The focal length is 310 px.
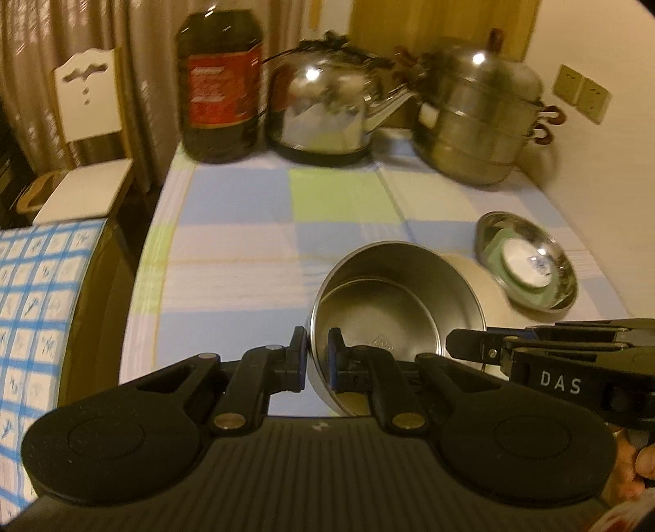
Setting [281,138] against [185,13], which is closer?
[281,138]

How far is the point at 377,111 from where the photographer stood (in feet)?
1.578

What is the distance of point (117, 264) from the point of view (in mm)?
870

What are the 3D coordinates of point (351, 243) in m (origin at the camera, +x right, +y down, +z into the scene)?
(0.046, -0.022, 0.434)

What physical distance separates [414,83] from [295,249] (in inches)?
17.57

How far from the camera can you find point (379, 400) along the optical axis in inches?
2.77

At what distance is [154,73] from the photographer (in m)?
1.127

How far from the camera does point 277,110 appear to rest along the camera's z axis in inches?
19.74

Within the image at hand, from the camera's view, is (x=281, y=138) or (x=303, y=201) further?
(x=281, y=138)

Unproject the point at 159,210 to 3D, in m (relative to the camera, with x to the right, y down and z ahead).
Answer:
(-0.253, -0.077, 0.430)

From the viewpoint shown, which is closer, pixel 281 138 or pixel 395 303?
pixel 395 303

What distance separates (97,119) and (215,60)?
103.3 centimetres

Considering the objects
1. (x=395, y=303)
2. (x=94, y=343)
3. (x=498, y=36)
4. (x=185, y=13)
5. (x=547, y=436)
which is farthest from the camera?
(x=185, y=13)

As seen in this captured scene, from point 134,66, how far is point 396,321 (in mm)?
1601

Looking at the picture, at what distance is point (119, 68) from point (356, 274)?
4.341 ft

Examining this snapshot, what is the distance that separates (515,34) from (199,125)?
0.820 m

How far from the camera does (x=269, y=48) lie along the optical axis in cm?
116.5

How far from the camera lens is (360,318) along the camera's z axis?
0.644ft

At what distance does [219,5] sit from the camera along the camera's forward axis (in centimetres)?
33.8

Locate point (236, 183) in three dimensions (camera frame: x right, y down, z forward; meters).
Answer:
(-0.142, -0.129, 0.494)

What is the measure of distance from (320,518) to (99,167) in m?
1.494

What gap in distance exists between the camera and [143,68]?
108.3cm

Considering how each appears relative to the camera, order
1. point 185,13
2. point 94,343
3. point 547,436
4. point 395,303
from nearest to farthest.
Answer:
1. point 547,436
2. point 395,303
3. point 94,343
4. point 185,13
